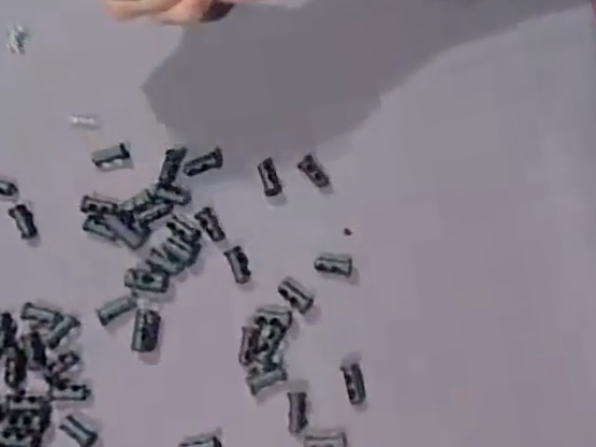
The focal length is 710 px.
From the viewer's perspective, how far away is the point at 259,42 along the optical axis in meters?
0.370

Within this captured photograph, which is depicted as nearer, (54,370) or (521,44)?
(54,370)

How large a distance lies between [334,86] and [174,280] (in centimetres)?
13.4

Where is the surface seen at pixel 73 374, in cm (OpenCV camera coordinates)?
(-9.8, 6.6, 31.1)

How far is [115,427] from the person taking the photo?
0.993 feet

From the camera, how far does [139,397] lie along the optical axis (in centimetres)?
30.6

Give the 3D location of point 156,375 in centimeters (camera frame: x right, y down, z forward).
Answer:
(-6.1, 6.6, 30.8)

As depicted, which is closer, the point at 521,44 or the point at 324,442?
the point at 324,442

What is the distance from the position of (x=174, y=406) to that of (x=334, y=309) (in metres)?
0.080

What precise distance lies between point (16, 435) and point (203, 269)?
0.104 metres

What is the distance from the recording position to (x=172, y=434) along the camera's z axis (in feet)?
0.981

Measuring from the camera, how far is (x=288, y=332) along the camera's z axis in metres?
0.310

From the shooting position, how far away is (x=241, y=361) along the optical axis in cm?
30.4

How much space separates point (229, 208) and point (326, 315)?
0.068 meters

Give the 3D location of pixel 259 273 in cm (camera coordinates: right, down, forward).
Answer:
(-1.7, 2.3, 32.0)

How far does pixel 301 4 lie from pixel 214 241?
0.134m

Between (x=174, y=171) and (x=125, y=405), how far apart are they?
109 mm

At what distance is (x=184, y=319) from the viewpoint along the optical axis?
31.7 cm

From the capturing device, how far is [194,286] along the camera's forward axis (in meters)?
0.322

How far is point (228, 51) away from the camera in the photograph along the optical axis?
0.369 metres

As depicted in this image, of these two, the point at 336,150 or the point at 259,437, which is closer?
the point at 259,437
